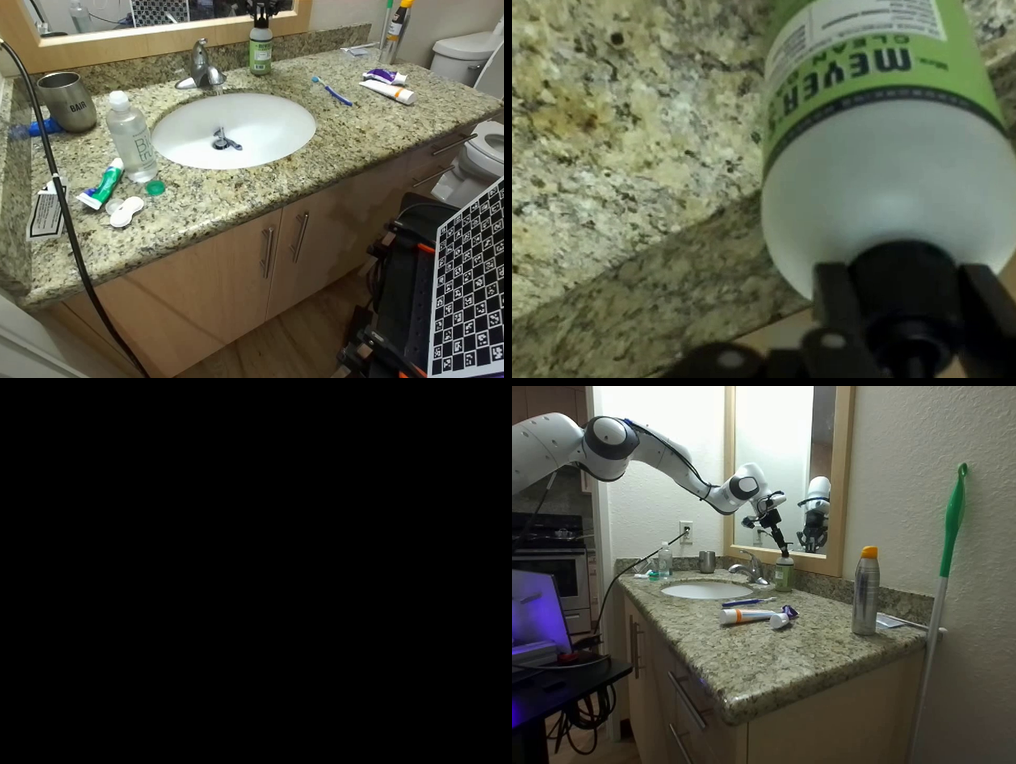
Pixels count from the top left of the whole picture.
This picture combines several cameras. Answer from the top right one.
How far away does point x=791, y=88 sit from the point where this was shot (m)? Round it.
0.19

whats closer to the camera point x=806, y=98 or point x=894, y=328
point x=894, y=328

Depth-wise, which is further back, the soap bottle at x=887, y=117 or point x=791, y=323?
point x=791, y=323

